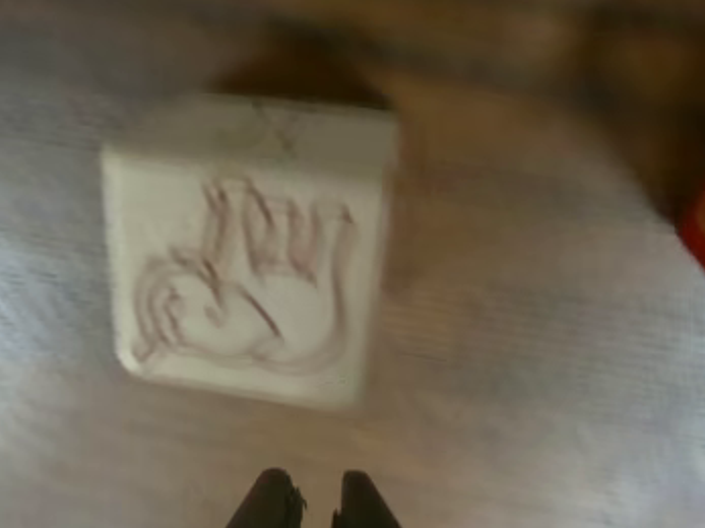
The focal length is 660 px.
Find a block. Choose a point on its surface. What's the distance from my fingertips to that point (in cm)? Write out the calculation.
Where the fingertips would meet: pixel (309, 503), depth ≈ 9.5 cm
Block: pixel (242, 179), depth ≈ 6.8 cm
Ahead = object depth − fingertip depth = 6.8 − 9.5 = -2.7 cm
Right of the fingertips ≈ -0.7 cm
Down from the fingertips ≈ -4.3 cm
Distance = √(ahead² + right² + down²) = √((-2.7)² + (-0.7)² + (-4.3)²) = 5.1 cm
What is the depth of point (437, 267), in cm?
10.2
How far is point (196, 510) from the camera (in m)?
0.132
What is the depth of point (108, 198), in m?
0.073
